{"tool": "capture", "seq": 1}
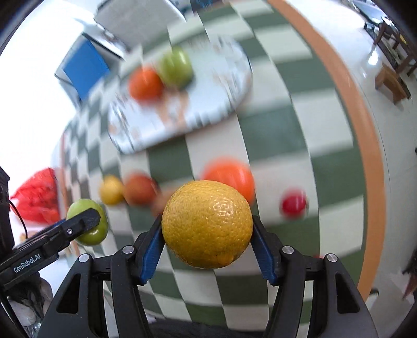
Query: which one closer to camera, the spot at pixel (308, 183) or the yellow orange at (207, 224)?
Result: The yellow orange at (207, 224)
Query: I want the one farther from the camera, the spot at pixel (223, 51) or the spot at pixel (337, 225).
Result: The spot at pixel (223, 51)
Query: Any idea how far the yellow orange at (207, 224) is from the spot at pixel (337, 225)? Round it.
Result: Approx. 19 centimetres
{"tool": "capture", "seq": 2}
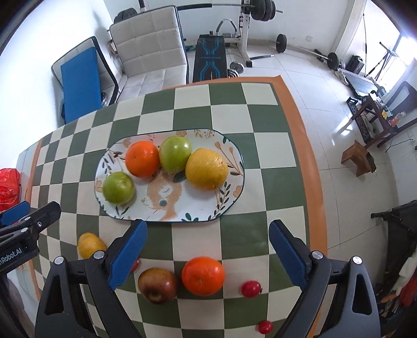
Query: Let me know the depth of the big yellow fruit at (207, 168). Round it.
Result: Approx. 21 centimetres
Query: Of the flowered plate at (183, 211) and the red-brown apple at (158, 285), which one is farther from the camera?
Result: The flowered plate
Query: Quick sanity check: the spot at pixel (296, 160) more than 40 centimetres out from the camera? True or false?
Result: False
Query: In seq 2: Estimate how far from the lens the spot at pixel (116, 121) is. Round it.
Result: Approx. 32 centimetres
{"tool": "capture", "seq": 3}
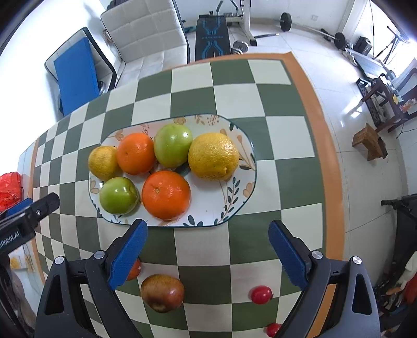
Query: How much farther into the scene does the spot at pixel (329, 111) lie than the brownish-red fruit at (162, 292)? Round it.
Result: Approx. 75 centimetres
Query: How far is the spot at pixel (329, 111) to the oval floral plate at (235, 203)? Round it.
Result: Approx. 129 centimetres
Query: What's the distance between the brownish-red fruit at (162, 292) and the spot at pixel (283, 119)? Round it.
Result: Approx. 31 centimetres
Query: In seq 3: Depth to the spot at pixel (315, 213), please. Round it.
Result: Approx. 20 centimetres
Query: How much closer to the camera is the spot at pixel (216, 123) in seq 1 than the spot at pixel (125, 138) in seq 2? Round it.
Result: 6 centimetres
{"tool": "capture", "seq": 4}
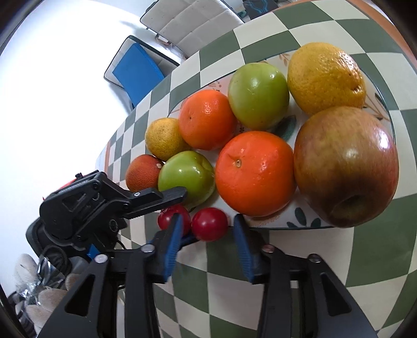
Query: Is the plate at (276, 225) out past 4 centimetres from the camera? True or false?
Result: True
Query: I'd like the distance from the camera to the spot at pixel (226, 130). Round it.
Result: Approx. 13 centimetres
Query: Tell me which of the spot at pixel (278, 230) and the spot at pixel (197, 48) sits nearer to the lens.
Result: The spot at pixel (278, 230)
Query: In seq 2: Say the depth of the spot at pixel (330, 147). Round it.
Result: Approx. 101 centimetres
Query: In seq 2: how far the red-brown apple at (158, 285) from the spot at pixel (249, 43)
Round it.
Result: Approx. 233 centimetres
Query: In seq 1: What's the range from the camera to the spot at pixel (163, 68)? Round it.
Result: Approx. 19 centimetres
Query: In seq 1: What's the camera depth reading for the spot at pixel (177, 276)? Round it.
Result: Approx. 24 centimetres
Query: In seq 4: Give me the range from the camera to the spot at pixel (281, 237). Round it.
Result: Approx. 12 centimetres
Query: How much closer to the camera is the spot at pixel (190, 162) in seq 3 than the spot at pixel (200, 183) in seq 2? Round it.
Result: 4 centimetres
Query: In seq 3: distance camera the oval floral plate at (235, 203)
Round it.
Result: Approx. 20 centimetres
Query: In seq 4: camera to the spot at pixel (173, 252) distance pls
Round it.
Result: Approx. 8 centimetres
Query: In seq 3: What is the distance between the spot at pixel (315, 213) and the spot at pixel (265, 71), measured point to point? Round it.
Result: Approx. 27 centimetres
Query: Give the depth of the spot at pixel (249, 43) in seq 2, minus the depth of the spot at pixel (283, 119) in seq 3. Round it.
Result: 125 centimetres
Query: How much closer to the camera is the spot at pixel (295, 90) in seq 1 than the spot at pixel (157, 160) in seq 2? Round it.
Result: 7 centimetres
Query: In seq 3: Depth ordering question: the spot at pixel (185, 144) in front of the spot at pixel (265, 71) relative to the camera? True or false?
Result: True
